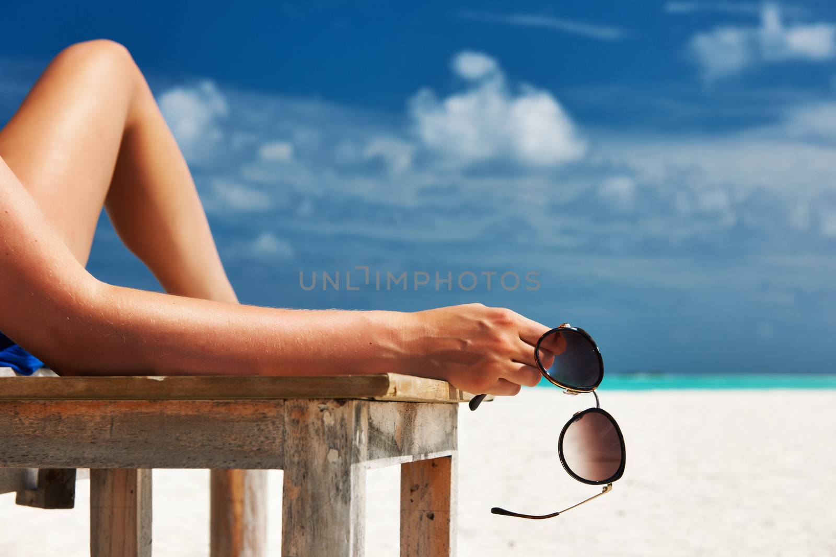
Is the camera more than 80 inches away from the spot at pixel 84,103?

Nope.

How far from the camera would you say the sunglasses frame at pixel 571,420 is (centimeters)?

Approximately 86 centimeters.

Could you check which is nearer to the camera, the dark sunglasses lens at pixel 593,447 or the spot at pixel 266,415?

The spot at pixel 266,415.

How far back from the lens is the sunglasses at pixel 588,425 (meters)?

Approximately 0.86 meters.

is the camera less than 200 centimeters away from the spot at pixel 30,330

Yep.

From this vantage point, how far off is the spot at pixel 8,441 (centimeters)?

Approximately 76 centimeters.

